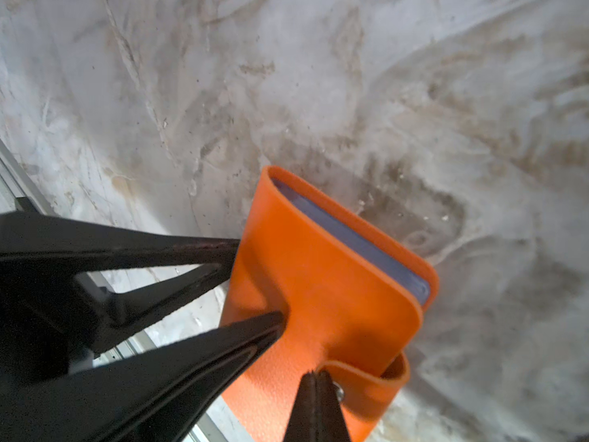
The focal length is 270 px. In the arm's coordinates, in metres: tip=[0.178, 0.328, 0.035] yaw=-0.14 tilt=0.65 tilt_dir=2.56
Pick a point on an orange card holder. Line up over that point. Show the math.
Orange card holder: at (318, 267)
Where the gripper would land: (343, 355)
Gap right in the image ~ 0.000 m
Gap up in the image ~ 0.039 m
Image right, in the arm's axes = (cos(yaw), sin(yaw)) = (cos(-0.14), sin(-0.14)) = (0.990, -0.140)
Image up, in the arm's axes = (-sin(yaw), cos(yaw)) = (0.140, 0.990)
Move = gap right * image right + gap up * image up = 0.000 * (0.990, -0.140) + 0.039 * (0.140, 0.990) = (0.005, 0.039) m
Target = tip + move = (0.178, 0.328) + (0.005, 0.039) = (0.183, 0.367) m
Length of the move = sqrt(0.005**2 + 0.039**2) = 0.039 m
Lined up already (within 0.02 m)? 0.039 >= 0.02, so no
